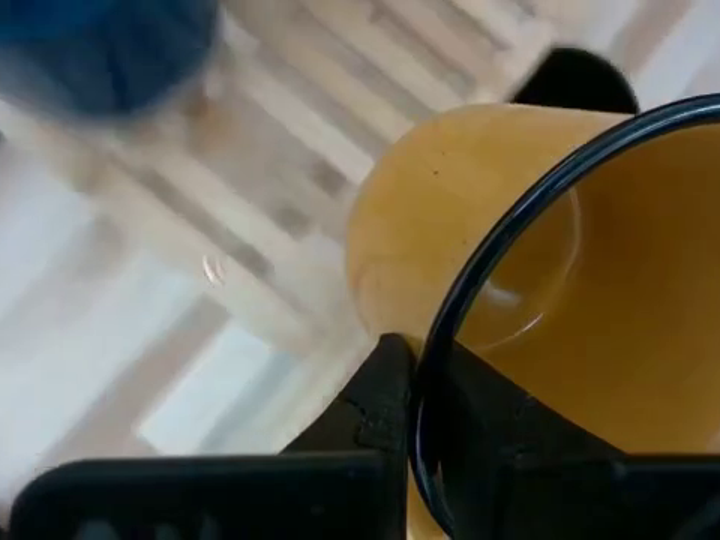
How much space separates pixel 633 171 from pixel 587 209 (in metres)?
0.022

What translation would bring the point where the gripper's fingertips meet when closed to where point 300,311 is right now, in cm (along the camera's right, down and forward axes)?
(-4.2, 0.0, 12.5)

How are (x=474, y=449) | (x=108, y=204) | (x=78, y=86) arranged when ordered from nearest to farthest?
(x=474, y=449) < (x=78, y=86) < (x=108, y=204)

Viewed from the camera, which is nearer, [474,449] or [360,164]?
[474,449]

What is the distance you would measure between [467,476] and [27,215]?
0.413m

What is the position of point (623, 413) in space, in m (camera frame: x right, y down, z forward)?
(0.081, 0.044, 0.145)

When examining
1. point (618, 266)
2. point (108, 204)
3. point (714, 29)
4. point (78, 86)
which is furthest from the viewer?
point (714, 29)

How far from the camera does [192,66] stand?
0.713ft

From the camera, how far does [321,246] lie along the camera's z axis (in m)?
0.240

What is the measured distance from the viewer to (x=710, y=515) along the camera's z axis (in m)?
0.035

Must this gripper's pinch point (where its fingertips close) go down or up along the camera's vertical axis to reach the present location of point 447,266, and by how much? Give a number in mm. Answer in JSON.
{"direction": "up", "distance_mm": 21}

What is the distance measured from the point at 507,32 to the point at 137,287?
31.5cm

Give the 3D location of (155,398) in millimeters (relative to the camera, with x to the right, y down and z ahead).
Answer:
(-156, 98, 374)

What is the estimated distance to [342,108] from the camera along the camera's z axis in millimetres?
248

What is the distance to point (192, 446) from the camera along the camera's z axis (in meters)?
0.374

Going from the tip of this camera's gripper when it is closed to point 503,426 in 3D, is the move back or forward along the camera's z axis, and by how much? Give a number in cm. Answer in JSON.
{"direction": "back", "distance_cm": 4.5}

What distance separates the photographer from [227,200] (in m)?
0.234

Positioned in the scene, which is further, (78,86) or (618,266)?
(78,86)

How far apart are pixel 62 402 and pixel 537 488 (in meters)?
0.403

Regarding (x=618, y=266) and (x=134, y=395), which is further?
(x=134, y=395)

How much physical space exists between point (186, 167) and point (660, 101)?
0.475 meters

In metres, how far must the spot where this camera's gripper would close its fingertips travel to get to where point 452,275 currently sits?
0.022

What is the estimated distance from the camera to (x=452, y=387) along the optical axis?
7.9cm

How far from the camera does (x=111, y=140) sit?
0.745 feet

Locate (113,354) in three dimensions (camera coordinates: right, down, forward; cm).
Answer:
(-18.8, 6.5, 37.3)

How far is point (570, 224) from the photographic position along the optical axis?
0.164 metres

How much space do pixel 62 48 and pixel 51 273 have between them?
264 millimetres
